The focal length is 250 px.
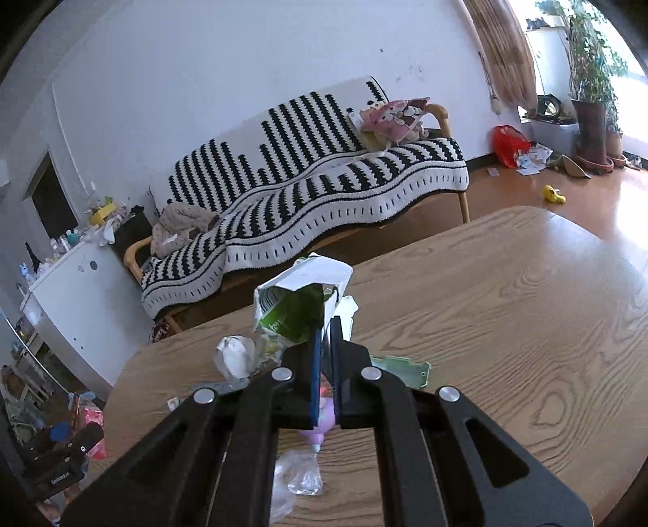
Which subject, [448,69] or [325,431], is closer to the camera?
[325,431]

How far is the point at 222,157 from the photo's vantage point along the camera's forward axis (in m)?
1.287

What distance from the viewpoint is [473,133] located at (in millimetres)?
1561

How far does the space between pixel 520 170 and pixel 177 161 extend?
2.596 meters

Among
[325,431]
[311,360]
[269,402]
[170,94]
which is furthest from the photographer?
[170,94]

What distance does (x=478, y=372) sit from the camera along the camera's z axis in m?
0.225

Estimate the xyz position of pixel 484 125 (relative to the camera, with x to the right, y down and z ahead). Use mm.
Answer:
(1344, -1190, 1532)

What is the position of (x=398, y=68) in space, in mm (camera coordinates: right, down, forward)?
(513, -1383, 1278)

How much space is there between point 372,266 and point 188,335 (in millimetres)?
447

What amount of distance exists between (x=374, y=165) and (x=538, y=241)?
72.5 cm

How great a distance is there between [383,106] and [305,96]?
1.547 feet

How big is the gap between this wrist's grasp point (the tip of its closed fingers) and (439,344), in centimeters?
21.4

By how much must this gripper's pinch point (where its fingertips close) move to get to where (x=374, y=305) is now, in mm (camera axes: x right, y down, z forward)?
(76, 24, 251)

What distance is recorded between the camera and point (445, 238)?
44.1 centimetres

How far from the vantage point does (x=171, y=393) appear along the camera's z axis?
369mm

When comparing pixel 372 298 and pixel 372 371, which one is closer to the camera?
pixel 372 371

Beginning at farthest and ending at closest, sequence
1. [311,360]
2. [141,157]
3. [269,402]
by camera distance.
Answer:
[141,157]
[311,360]
[269,402]

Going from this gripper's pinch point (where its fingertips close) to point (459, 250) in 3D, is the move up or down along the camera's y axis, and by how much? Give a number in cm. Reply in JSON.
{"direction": "up", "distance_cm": 6.5}

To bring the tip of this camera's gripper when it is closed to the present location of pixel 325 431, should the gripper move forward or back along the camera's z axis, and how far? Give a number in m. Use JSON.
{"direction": "forward", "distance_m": 0.098}

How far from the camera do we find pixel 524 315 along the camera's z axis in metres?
0.244

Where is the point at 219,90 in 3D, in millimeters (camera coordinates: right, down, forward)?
(-677, -1121, 1188)

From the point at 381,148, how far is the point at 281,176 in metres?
0.565

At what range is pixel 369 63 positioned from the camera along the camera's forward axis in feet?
4.085

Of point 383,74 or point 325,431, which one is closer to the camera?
point 325,431

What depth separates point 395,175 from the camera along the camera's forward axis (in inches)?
34.91

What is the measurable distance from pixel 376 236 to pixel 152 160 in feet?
5.289

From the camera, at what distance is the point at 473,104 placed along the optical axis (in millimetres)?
1439
